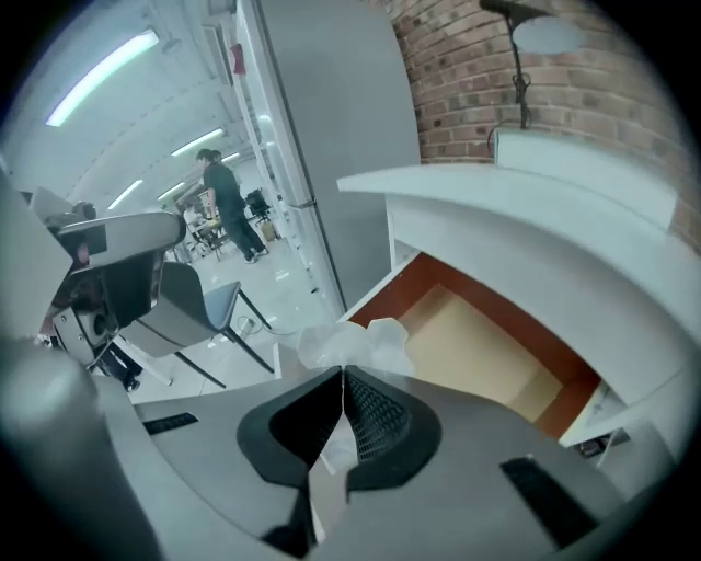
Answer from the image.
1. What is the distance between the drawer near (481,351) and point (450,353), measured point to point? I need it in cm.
About 4.9 cm
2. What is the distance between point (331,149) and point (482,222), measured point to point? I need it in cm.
About 51.4 cm
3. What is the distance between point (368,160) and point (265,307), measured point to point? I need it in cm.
About 131.5 cm
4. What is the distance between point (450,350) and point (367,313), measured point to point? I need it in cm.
About 14.6 cm
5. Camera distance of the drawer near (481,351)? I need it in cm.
About 20.2 cm
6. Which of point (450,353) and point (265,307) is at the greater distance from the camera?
Point (265,307)
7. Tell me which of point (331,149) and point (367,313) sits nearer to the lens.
Point (367,313)
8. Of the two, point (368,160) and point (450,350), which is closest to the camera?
Point (450,350)
